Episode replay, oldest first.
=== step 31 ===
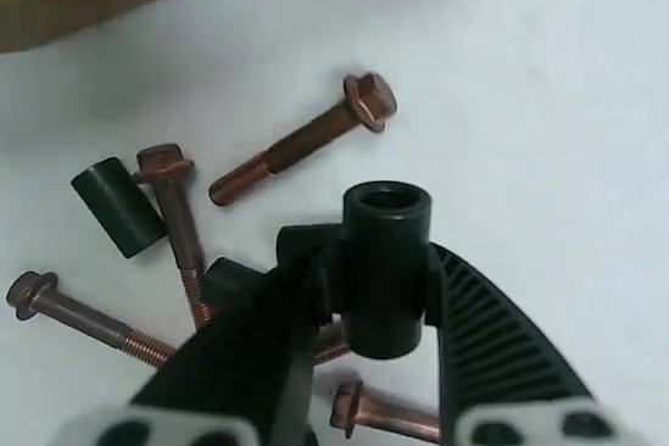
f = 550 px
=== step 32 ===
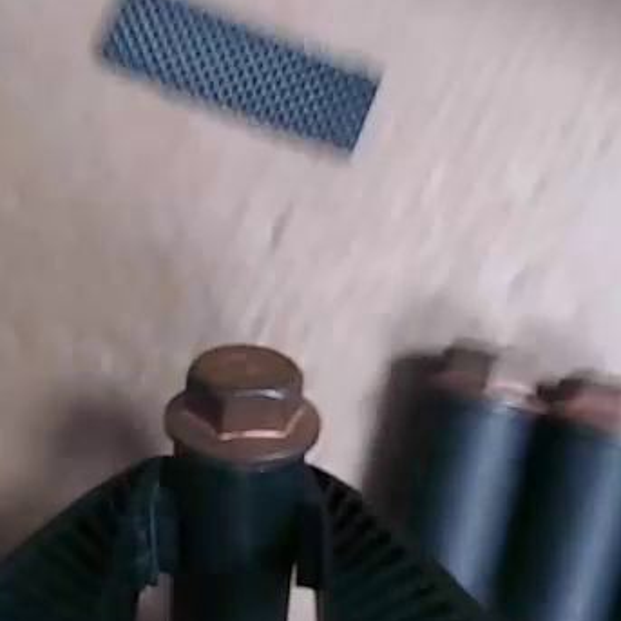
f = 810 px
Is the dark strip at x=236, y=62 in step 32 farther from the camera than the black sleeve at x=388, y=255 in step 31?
Yes
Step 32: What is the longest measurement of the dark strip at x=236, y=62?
About 0.050 metres
